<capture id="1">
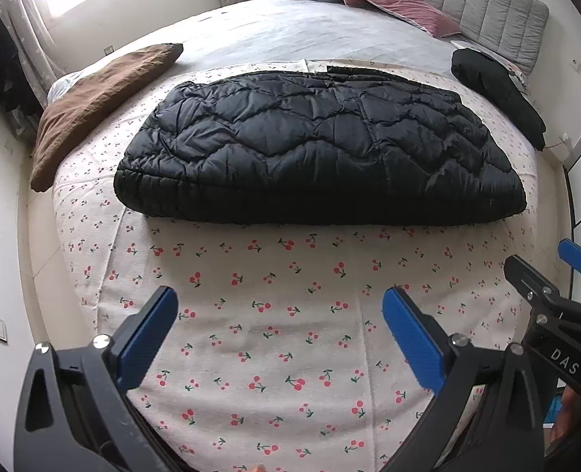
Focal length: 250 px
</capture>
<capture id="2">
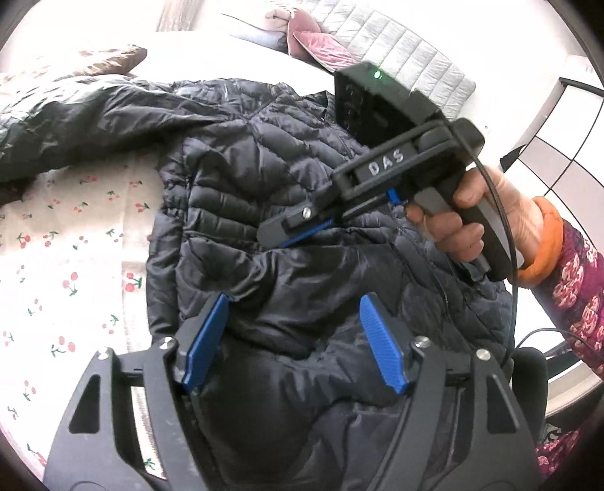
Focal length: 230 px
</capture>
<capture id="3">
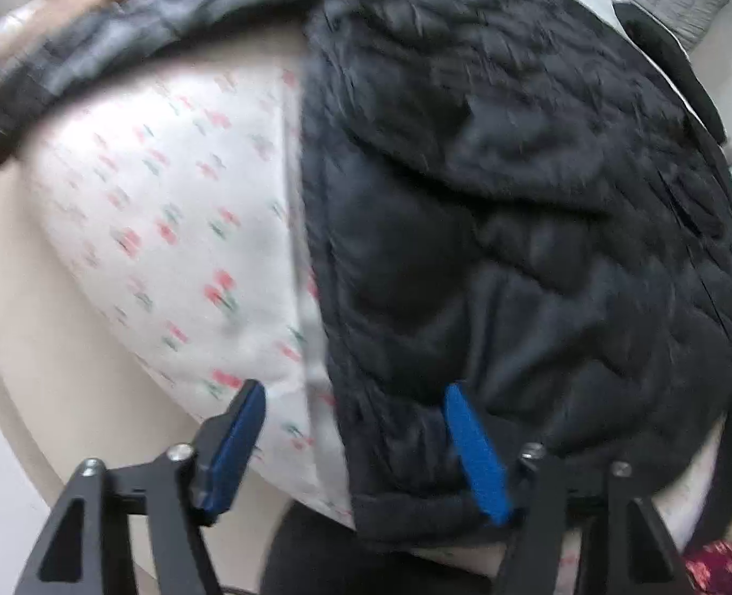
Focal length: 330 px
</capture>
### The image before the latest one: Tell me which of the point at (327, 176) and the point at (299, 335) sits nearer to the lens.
The nearer one is the point at (299, 335).

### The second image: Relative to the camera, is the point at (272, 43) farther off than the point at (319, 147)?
yes

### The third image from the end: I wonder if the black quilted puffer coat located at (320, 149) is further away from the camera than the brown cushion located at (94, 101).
no

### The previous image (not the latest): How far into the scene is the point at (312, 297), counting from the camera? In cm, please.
Roughly 15.7 cm.

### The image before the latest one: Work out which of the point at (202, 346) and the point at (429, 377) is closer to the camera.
The closer one is the point at (429, 377).

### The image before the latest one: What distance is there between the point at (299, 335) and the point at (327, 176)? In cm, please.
They're about 18.5 cm apart.

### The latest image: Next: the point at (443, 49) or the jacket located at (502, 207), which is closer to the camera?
That's the jacket located at (502, 207).

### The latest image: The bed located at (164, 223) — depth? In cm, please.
The camera is 16.7 cm from the bed located at (164, 223).

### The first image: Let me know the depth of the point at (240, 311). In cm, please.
Depth: 23.7 cm.

